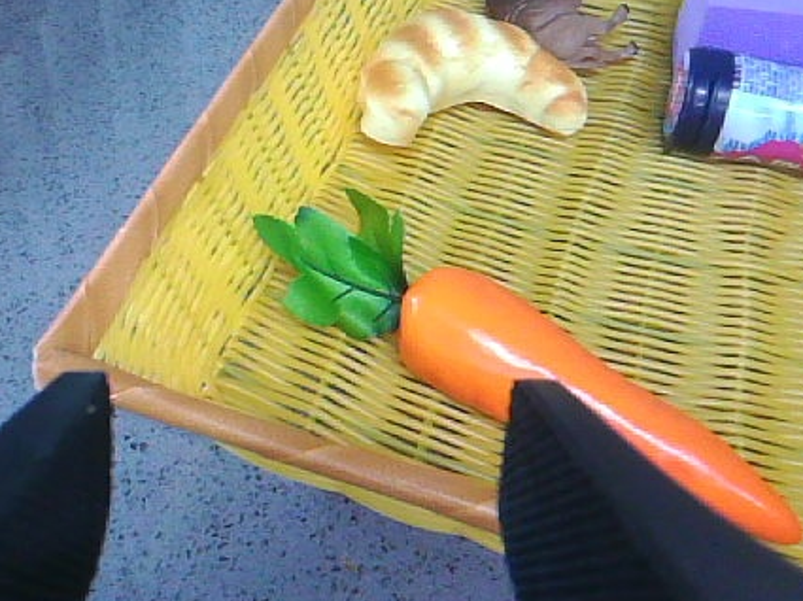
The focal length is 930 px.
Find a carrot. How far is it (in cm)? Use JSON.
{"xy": [473, 337], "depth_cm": 30.9}
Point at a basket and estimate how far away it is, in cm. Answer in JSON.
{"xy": [751, 290], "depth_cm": 37.4}
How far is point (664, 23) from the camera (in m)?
0.497
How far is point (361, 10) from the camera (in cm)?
44.0
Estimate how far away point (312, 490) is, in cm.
31.8
